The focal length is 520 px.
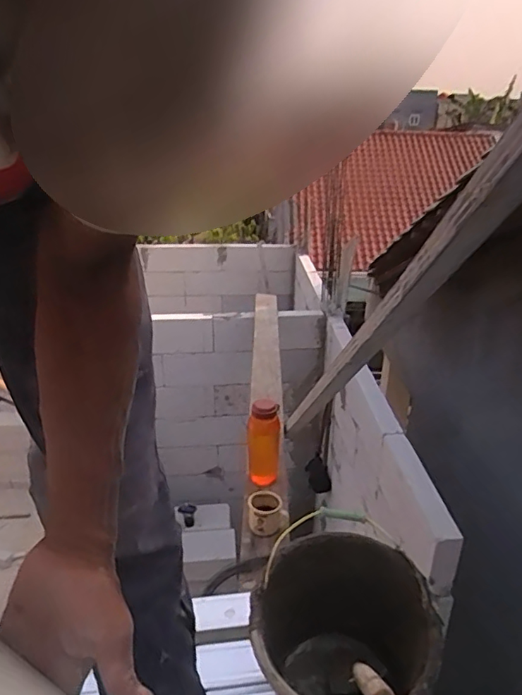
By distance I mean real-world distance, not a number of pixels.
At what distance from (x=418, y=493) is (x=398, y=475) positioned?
0.10 metres

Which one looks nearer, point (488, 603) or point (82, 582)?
point (82, 582)

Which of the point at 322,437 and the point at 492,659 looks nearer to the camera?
the point at 492,659

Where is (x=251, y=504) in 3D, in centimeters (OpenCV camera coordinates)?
(-2.1, 35.4, 117.7)

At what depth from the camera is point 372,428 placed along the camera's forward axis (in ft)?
5.61

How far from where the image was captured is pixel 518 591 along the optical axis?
6.287 feet

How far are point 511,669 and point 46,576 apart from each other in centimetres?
185.2

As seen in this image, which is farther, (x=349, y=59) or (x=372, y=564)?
(x=372, y=564)

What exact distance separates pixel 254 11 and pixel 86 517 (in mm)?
766

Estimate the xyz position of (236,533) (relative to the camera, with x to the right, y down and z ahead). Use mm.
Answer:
(-119, 911, 2560)

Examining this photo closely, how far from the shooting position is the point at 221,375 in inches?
104.42

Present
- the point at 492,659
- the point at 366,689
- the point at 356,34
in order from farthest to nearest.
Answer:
the point at 492,659 → the point at 356,34 → the point at 366,689

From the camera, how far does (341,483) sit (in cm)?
215.1

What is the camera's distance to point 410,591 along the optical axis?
0.76 m

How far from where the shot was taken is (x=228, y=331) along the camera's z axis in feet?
8.53

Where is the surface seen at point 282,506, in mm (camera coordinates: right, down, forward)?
(48, 354, 1163)

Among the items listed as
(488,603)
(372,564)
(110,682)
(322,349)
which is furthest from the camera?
(322,349)

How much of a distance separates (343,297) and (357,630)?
1904mm

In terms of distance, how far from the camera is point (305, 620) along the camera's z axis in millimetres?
883

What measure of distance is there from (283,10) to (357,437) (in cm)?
146.8

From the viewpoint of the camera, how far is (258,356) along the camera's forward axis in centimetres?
196.9

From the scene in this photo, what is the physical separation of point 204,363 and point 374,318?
6.440 ft

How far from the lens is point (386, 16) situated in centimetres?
66.8
